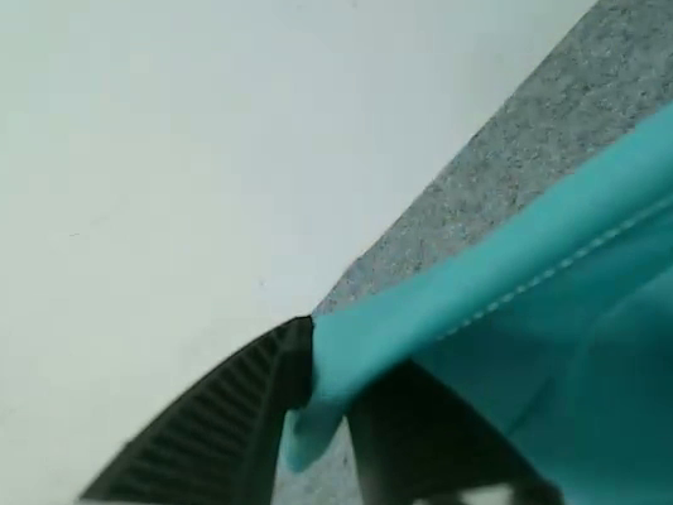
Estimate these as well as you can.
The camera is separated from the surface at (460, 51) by 0.326 meters.
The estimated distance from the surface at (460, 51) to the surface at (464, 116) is 0.037 meters.
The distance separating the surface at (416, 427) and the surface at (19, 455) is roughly 0.506 meters.
